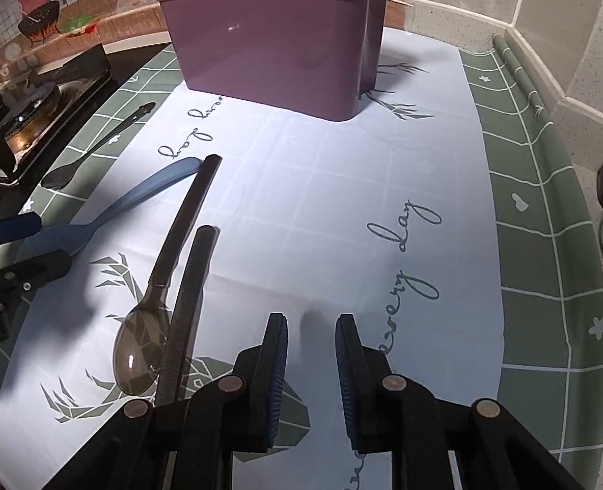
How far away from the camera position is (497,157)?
208 mm

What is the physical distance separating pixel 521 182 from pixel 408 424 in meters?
0.217

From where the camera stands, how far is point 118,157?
23.3cm

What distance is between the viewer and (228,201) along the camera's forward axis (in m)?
0.197

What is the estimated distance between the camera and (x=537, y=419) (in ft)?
0.361

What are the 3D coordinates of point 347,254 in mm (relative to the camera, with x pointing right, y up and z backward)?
(25, -5, -172)

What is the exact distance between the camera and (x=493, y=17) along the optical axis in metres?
0.274

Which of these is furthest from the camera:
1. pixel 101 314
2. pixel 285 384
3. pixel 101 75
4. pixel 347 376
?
pixel 101 75

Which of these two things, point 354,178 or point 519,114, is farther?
point 519,114

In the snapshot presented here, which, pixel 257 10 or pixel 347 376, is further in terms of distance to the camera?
pixel 257 10

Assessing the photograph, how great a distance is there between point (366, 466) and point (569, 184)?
0.225 m

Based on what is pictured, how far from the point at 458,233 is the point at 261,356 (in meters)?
0.143

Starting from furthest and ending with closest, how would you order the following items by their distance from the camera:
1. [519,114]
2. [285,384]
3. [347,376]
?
1. [519,114]
2. [285,384]
3. [347,376]

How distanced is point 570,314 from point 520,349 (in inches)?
1.86

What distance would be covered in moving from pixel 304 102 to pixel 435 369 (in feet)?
0.683

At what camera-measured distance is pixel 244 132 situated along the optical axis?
0.234 metres

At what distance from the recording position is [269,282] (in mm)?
165

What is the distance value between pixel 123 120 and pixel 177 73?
9.1cm

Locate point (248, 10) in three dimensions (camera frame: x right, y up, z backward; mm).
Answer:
(-39, 166, -175)

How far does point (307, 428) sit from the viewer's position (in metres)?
0.126

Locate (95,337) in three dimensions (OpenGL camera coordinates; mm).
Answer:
(-123, -55, -152)

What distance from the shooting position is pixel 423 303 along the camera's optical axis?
15.3 centimetres

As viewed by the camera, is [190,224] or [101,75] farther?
[101,75]
